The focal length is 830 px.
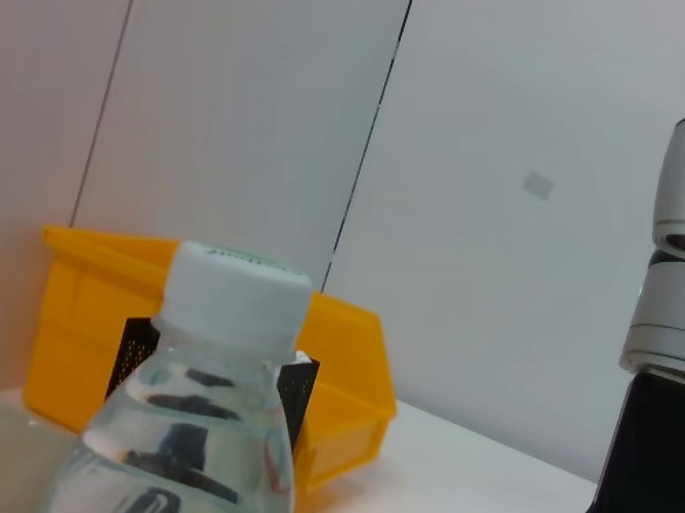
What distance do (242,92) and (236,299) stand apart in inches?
21.91

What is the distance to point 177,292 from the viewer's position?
0.178m

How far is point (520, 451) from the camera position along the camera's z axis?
33.54 inches

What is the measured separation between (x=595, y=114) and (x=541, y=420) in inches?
12.64

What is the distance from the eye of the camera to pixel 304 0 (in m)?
0.746

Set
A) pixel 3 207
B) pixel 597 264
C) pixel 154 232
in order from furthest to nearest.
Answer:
1. pixel 597 264
2. pixel 154 232
3. pixel 3 207

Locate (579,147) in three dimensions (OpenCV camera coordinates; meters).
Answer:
(0.243, -0.112, 0.858)

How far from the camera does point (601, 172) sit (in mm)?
850

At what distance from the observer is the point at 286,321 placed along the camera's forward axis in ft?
0.594

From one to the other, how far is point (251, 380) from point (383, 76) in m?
0.782

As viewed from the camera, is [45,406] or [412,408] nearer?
[45,406]

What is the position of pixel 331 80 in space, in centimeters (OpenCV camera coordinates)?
(-1.1, -17.4, 83.0)

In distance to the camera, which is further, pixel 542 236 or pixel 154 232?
pixel 542 236

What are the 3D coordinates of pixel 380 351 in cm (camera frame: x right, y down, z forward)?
(2.7, 6.7, 58.5)

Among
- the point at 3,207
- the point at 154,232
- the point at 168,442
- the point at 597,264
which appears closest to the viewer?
the point at 168,442

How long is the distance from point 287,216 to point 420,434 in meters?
0.252

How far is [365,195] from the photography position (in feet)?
3.092

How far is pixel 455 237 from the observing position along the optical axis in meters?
0.905

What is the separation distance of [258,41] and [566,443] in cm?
50.4

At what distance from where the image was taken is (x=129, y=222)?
631mm

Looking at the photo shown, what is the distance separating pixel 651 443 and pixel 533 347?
53.8 centimetres

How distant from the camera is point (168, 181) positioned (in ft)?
2.151

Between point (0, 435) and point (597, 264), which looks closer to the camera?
point (0, 435)
